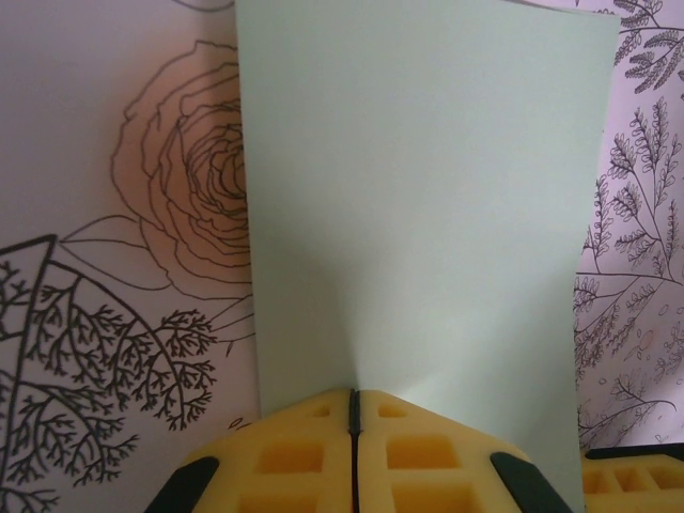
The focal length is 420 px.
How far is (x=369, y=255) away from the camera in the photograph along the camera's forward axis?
0.278ft

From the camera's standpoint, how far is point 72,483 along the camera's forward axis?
0.224ft

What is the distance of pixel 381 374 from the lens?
96 mm

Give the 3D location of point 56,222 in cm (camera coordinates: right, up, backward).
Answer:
(-4.0, 0.5, -5.6)

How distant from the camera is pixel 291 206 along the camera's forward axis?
73 millimetres

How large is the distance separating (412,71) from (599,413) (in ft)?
0.514

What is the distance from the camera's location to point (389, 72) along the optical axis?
0.246 ft

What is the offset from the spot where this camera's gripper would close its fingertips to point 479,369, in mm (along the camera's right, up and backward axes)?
(35, 3, -21)

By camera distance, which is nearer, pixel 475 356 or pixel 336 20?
pixel 336 20

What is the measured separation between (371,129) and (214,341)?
0.156 ft

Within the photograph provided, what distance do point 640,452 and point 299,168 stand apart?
0.162 meters

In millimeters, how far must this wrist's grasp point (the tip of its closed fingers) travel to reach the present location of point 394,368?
13

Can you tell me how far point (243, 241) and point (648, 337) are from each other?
17.1cm

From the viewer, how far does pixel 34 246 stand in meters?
0.056

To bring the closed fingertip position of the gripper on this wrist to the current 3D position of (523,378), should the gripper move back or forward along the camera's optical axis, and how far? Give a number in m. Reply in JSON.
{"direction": "forward", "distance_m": 0.033}

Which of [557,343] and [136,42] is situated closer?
[136,42]

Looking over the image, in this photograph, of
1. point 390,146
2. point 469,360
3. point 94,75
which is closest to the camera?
point 94,75

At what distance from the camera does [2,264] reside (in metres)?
0.055

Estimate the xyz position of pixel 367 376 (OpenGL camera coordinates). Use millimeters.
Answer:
(5, -27, -94)

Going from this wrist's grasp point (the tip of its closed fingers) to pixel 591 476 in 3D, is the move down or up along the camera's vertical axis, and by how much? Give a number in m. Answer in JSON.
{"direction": "down", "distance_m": 0.043}

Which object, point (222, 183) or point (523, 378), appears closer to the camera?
point (222, 183)

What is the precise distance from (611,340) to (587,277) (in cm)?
3.9

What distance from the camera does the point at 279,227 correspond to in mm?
73

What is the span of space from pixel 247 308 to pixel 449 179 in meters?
0.050

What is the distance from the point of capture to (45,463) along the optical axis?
0.214ft

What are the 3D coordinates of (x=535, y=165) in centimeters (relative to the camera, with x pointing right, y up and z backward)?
(4.7, 2.3, -10.1)

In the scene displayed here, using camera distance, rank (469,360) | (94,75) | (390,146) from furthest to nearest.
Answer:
(469,360) > (390,146) > (94,75)
